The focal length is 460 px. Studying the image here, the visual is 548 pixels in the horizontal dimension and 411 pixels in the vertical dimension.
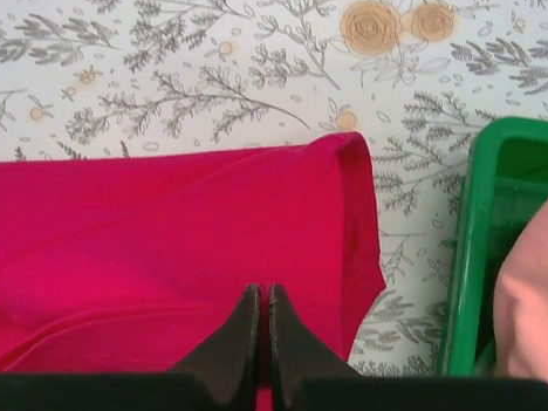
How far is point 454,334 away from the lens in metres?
0.219

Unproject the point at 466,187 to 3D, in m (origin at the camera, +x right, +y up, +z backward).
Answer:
(0.099, 0.009, -0.239)

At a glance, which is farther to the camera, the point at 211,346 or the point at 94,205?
the point at 94,205

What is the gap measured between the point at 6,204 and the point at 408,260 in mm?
253

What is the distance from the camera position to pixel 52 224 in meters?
0.275

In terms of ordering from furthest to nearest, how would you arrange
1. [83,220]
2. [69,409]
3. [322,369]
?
[83,220], [322,369], [69,409]

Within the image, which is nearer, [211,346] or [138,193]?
[211,346]

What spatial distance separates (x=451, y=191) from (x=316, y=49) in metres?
0.127

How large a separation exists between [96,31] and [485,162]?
262 millimetres

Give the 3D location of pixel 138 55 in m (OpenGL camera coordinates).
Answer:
(-0.091, 0.101, -0.315)

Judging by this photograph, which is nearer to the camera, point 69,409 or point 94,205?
point 69,409

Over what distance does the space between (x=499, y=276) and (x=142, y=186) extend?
0.205 m

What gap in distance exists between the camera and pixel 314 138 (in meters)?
0.300

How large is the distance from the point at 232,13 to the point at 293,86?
2.60 inches

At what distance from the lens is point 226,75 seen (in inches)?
12.20

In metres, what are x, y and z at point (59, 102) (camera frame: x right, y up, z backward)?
(-0.145, 0.069, -0.312)

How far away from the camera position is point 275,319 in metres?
0.108

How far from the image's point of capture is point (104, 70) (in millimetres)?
314

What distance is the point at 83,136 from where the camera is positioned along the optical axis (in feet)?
1.009

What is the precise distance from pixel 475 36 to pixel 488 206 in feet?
0.454

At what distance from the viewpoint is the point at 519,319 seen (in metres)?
0.189

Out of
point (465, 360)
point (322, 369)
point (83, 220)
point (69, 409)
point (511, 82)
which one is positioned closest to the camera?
point (69, 409)

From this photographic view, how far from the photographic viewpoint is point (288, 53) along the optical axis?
31.1 cm
